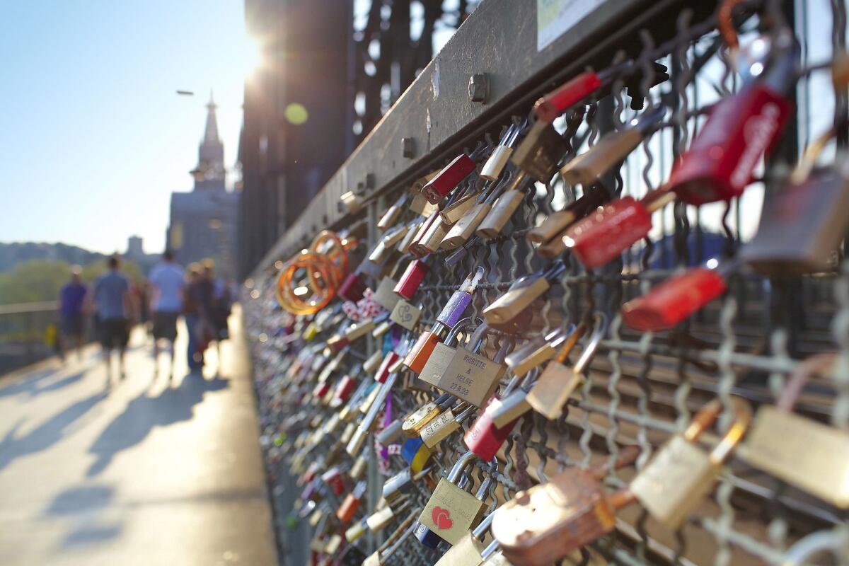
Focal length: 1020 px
Say the depth of the gold padlock near <687, 466>. Roughly is fine. Spell it out.
Answer: forty-one centimetres
how far away is the purple padlock near <460, 299> from the camera in this shot
Roughly is fine. Spell it out.
Answer: sixty-five centimetres
Along the viewing direction, how far away is the surface at <837, 441>? Roughly is fine. Spell it out.
Answer: thirty-seven centimetres
Let me check the distance from the purple padlock near <460, 299> to the padlock near <740, 129>. Roughly is fine. Spell it out.
Answer: twenty-eight centimetres
how much further is the surface at <516, 54> than the surface at <842, 206> from the cam
Roughly is fine. Spell it out.
Answer: nineteen centimetres
Q: distance between the surface at <516, 54> and the surface at <837, 441>? Roughly is fine. Spell it out.
Answer: twenty-eight centimetres
Tell me the distance from the viewpoint to the padlock near <740, 129>. Roughly is fine. Spell it out.
Answer: thirty-nine centimetres
